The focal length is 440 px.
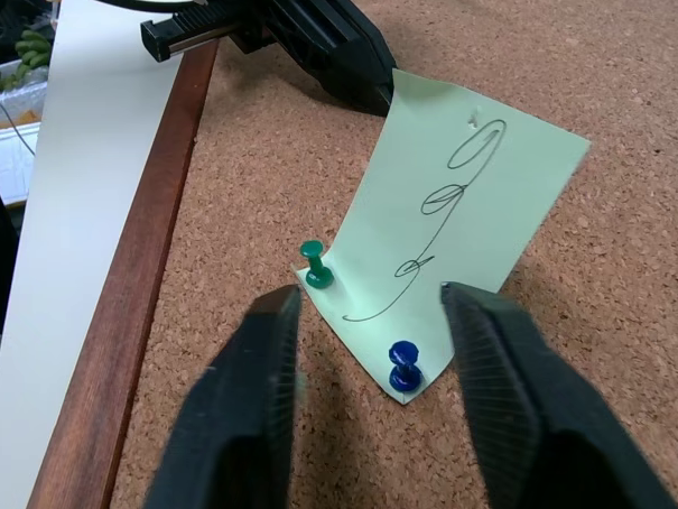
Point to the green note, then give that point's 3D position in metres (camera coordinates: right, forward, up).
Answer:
(452,230), at (0.028, 0.110, 0.006)

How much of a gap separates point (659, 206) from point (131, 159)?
0.676 ft

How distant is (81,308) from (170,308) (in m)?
0.039

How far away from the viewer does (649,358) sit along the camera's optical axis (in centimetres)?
10.8

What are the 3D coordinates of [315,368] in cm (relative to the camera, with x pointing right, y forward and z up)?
(-0.6, 11.5, -3.0)

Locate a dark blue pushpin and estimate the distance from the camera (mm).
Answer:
[402, 363], 100 mm

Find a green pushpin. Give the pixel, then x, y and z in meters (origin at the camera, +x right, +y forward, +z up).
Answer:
(315,266), at (-0.007, 0.126, -0.003)

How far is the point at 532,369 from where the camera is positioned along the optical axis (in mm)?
65

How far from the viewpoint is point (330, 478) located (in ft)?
0.317

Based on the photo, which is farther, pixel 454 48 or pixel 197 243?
pixel 454 48

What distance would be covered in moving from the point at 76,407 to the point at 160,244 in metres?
0.057

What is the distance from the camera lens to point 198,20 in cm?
18.3

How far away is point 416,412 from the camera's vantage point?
0.105 m

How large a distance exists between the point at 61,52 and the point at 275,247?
0.890 ft

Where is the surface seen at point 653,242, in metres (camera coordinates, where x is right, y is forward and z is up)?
(0.092, 0.130, 0.003)

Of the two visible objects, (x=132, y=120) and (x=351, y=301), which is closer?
(x=351, y=301)

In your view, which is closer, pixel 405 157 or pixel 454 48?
pixel 405 157

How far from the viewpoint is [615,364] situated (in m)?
0.107

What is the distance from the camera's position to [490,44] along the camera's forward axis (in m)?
0.215

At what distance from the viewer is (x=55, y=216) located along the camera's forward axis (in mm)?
180
